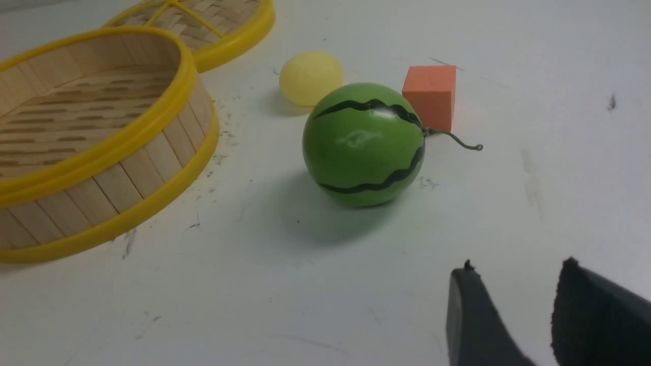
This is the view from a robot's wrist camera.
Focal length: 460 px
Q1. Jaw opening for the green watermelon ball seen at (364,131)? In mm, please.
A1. About 73 millimeters.

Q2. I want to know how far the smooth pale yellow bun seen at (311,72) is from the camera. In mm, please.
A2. About 380 millimeters.

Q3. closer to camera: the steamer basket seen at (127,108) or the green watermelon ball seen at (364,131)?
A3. The green watermelon ball.

